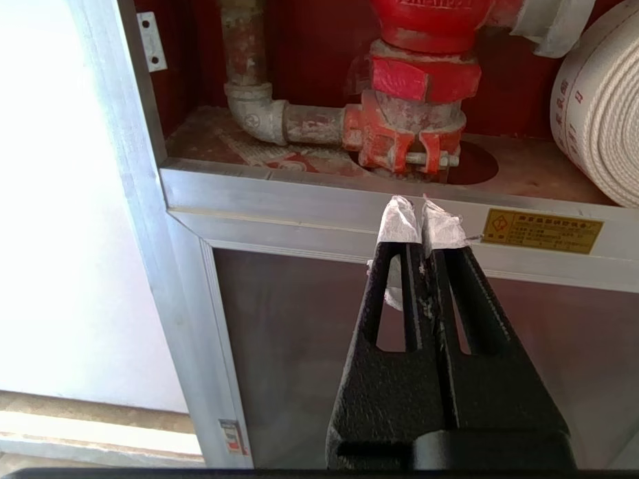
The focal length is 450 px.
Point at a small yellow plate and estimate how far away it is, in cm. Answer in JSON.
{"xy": [542, 230], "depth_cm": 34.7}
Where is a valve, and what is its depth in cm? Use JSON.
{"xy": [422, 86], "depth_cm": 33.0}
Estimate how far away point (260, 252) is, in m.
0.378
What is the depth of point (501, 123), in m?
0.457
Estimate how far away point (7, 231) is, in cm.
68.5
